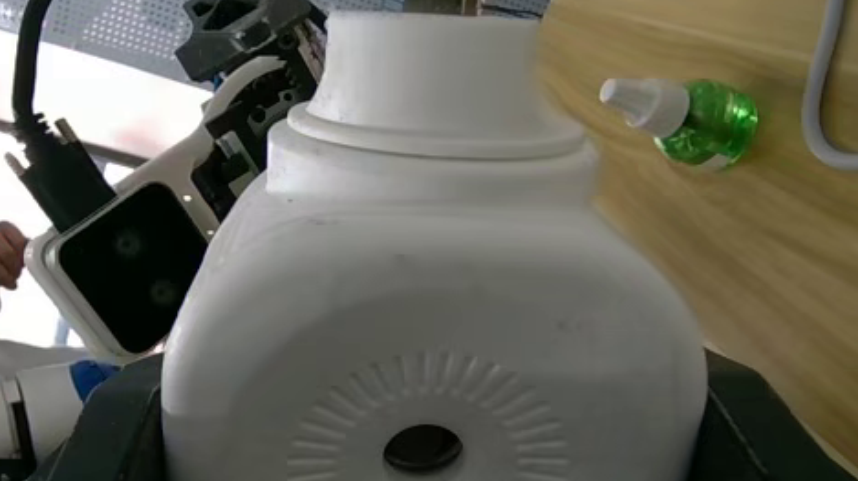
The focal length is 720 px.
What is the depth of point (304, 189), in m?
0.074
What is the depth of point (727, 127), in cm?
35.6
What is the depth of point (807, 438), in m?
0.068
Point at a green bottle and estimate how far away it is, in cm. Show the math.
Pixel: (701, 123)
Opposite edges: (627, 121), (757, 126)
Apparent size = sqrt((757 - 627)**2 + (126 - 121)**2) = 130 px
Physical size ~ 6.3 cm
Distance from the camera = focal length * physical size / apparent size = 720 * 6.3 / 130 = 34.9 cm
